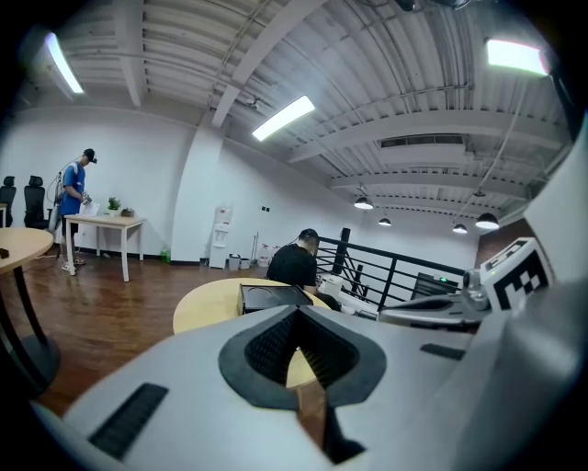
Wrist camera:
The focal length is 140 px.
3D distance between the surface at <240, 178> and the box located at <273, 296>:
9.6 feet
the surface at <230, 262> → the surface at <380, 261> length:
16.4 feet
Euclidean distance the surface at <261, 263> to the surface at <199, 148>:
8.9 feet
